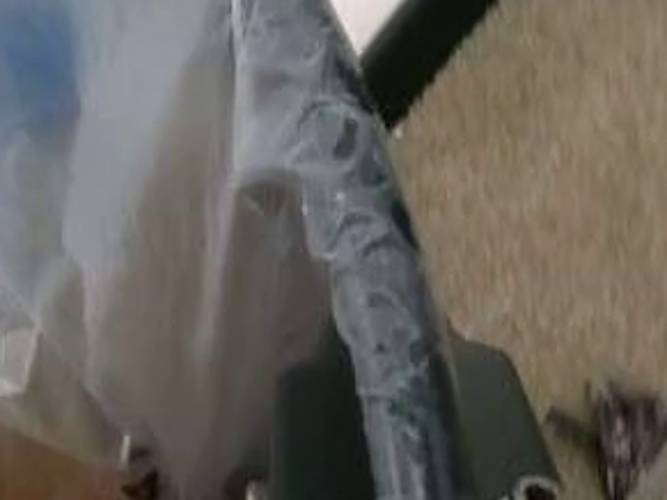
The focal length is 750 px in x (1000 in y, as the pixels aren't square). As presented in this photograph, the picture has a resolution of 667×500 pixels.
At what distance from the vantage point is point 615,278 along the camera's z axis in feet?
1.27

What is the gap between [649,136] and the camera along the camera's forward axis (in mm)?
400

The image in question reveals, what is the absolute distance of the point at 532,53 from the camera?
0.46 metres

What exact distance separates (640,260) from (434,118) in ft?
0.51

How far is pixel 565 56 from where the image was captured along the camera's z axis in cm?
44.6

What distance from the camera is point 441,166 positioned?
47.5 cm

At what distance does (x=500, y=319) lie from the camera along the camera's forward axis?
1.363 feet

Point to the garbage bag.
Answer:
(3,118)

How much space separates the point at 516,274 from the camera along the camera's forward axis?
0.42 m

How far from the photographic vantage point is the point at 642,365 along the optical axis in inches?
14.25

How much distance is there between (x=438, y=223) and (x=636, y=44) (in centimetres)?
13.1

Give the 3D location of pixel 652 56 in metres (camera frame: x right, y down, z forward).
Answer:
(0.171, -0.077, 0.414)

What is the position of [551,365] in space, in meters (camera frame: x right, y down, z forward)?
(0.113, 0.046, 0.389)
